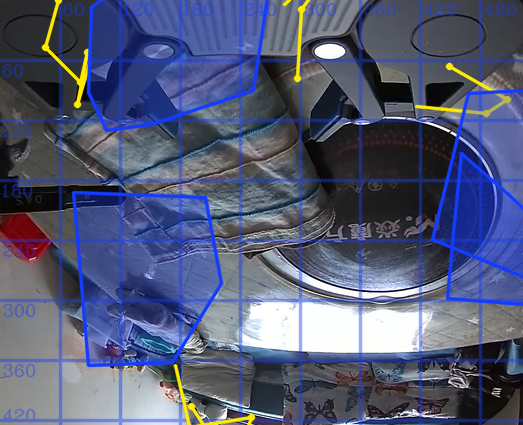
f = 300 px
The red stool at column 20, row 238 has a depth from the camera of 1081 millimeters.
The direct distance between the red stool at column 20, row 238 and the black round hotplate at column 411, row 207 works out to 1566 millimeters.
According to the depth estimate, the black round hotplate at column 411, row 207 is 234 millimeters from the camera.
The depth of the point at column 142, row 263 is 438 millimeters.
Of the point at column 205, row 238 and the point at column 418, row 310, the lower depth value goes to the point at column 205, row 238.
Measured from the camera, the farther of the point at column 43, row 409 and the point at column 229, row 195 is the point at column 43, row 409.
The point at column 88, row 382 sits 1563 millimeters from the camera.
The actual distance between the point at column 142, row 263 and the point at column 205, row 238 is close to 220 millimeters.
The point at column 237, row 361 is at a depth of 1823 millimeters.
